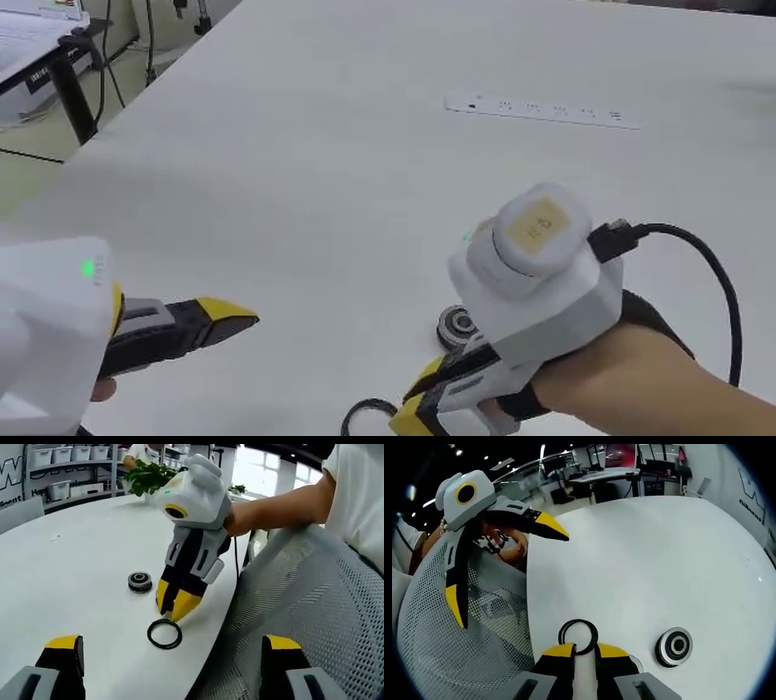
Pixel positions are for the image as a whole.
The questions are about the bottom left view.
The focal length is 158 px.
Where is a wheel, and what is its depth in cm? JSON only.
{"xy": [141, 581], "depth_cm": 26.6}
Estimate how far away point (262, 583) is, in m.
0.258
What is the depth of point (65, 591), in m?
0.238
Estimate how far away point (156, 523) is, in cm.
61.6
